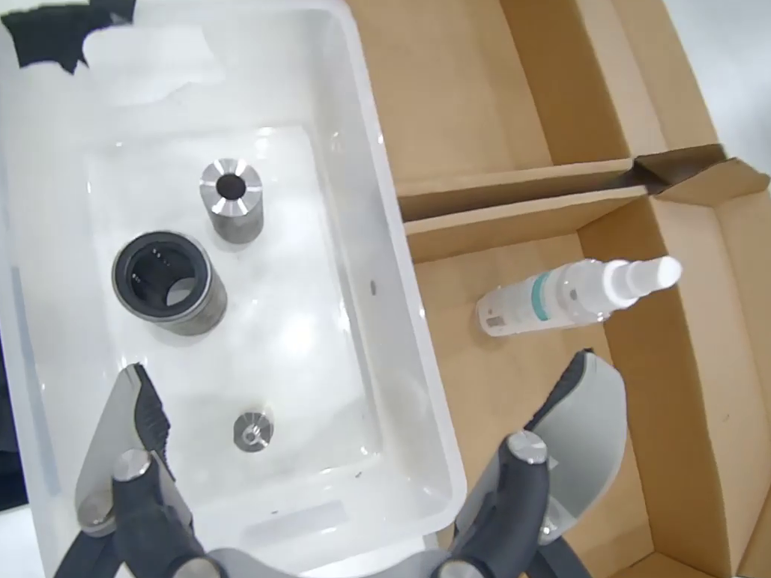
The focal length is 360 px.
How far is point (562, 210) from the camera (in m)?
0.251
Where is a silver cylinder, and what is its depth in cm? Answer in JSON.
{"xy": [232, 199], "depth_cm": 22.1}
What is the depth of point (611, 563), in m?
0.299
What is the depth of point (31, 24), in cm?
16.1
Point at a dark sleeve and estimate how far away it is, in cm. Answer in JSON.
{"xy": [168, 282], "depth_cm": 24.9}
